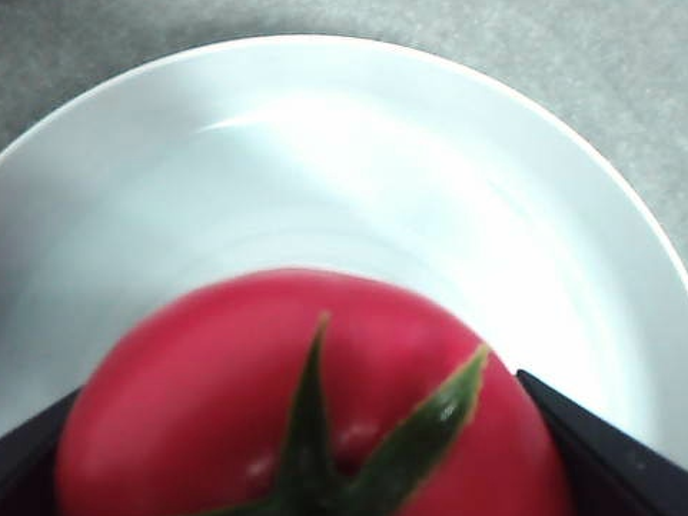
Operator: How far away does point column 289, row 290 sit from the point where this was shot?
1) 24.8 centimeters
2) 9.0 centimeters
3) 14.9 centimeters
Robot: 2)
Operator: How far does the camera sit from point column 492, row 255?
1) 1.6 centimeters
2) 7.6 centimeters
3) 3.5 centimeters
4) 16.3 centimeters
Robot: 4)
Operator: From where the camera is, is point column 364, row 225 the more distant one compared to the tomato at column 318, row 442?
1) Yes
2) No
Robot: 1)
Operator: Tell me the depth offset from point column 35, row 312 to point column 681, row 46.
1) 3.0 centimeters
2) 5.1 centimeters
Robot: 1)
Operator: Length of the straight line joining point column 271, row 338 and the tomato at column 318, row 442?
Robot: 1.4 centimeters.
